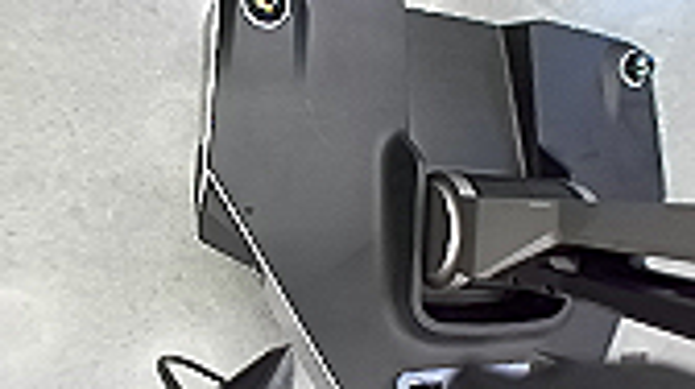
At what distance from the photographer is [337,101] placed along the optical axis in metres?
0.435

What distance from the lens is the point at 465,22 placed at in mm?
567

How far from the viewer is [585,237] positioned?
0.289 metres

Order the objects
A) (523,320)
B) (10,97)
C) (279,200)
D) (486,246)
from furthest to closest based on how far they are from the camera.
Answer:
(10,97) → (523,320) → (279,200) → (486,246)

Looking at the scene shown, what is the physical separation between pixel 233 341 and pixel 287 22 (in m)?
0.574

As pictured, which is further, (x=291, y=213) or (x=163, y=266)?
(x=163, y=266)

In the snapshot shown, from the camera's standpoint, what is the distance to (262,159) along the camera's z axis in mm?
406

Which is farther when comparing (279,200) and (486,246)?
(279,200)

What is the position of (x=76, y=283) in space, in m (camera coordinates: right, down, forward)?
(-0.469, 0.154, 0.650)

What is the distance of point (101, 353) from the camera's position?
663 millimetres

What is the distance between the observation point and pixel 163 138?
0.675 metres

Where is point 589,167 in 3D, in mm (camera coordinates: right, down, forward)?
(341, -38, 528)

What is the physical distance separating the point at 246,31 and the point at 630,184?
1.863 feet

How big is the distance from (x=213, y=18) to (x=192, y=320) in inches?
20.93

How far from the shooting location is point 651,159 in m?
0.566

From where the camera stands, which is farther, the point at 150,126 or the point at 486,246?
the point at 150,126

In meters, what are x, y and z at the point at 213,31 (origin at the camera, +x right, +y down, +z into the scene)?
(-0.146, -0.178, 0.408)

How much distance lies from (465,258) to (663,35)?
1.044 m

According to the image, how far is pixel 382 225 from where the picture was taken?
426mm

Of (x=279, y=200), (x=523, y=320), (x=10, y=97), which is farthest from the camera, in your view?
(x=10, y=97)

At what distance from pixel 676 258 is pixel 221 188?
375 mm

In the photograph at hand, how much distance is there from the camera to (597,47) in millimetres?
566

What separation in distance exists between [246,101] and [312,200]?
130 millimetres
